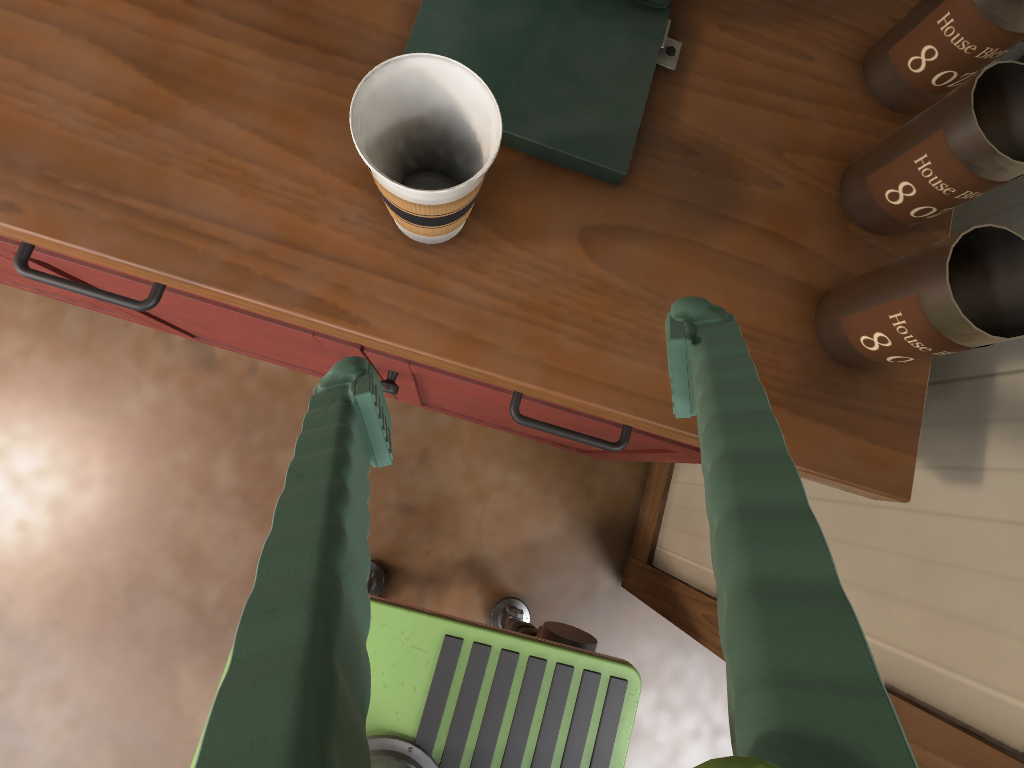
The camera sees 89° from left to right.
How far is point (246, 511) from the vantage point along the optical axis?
1.200 meters

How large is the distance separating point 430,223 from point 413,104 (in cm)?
7.7

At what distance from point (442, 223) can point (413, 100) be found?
8.0 cm

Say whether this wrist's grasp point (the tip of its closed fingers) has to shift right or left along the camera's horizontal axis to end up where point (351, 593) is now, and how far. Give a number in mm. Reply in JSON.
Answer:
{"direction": "left", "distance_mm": 40}

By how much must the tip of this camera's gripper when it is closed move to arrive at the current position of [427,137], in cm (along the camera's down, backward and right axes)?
(-17.5, -14.8, -6.7)

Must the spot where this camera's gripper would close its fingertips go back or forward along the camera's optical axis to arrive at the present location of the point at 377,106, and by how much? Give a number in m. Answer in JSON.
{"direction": "forward", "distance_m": 0.097}

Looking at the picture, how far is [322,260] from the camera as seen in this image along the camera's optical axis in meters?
0.402

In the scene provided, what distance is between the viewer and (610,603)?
1291mm

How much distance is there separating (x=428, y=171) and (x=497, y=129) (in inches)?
4.58

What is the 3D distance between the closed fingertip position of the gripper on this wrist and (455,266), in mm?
210

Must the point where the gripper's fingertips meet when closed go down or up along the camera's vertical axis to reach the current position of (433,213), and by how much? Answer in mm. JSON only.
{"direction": "up", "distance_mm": 107}

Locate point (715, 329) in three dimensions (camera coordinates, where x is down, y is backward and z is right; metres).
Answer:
(-0.020, -0.194, 0.076)

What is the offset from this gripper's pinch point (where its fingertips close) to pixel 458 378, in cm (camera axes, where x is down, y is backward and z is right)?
(-0.1, -38.3, -6.8)

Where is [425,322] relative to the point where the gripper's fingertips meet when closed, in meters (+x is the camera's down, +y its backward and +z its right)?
(-0.042, -0.174, -0.073)

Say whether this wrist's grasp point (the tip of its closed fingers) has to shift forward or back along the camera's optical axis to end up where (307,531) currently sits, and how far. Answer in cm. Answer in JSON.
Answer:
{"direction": "back", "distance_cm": 11.6}

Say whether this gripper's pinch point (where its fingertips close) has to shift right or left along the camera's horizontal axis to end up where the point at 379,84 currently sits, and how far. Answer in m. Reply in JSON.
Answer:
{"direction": "left", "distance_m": 0.086}

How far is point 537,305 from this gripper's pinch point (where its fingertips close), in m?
0.198

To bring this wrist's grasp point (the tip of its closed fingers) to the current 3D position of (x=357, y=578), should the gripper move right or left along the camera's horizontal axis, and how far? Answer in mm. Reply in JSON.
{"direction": "left", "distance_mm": 40}

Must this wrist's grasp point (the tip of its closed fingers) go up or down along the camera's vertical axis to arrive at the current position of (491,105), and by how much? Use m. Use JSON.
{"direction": "up", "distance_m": 0.166}

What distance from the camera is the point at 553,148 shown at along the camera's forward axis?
421 mm
